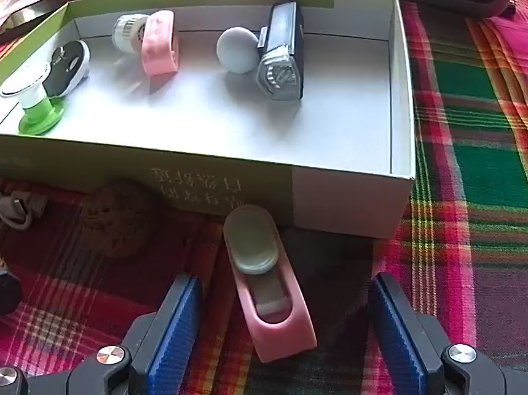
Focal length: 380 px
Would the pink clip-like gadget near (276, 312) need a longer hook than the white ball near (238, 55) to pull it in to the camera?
No
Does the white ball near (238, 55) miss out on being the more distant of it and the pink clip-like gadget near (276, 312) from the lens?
No
